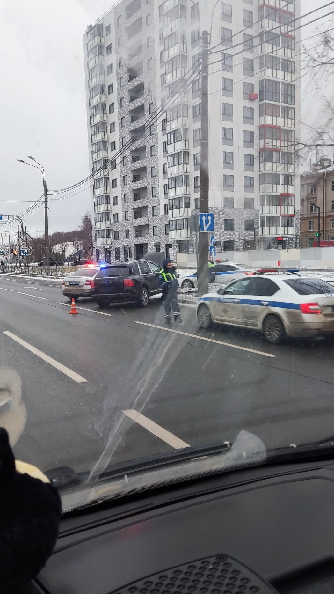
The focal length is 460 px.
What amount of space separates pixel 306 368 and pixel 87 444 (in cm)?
385

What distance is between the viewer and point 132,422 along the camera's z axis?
4342 mm

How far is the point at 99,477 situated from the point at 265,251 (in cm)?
224

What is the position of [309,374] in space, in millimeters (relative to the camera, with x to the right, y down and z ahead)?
(1899, 1031, 6223)

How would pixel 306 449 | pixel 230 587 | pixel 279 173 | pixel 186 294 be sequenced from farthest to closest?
pixel 186 294 → pixel 279 173 → pixel 306 449 → pixel 230 587

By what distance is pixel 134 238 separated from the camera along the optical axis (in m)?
5.21

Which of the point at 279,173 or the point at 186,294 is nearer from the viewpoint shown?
the point at 279,173

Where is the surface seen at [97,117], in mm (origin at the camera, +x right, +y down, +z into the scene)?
(-689, -1773, 4592)

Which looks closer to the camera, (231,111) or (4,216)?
(231,111)

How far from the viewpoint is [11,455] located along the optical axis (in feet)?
4.11

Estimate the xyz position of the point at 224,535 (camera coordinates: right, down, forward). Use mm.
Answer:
(222, 914, 1776)

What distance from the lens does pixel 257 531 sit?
1.80 meters

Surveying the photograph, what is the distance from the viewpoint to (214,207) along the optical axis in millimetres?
3966

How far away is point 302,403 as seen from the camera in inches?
190

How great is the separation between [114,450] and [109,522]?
1769 mm

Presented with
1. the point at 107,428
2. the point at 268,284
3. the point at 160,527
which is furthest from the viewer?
the point at 268,284

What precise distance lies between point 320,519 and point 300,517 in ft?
0.25

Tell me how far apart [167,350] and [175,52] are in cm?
550

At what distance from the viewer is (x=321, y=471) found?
7.79 ft

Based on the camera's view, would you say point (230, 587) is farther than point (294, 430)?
No

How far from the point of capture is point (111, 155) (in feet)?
15.2

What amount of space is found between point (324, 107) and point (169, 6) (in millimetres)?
1357

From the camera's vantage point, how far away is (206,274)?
10.2 meters
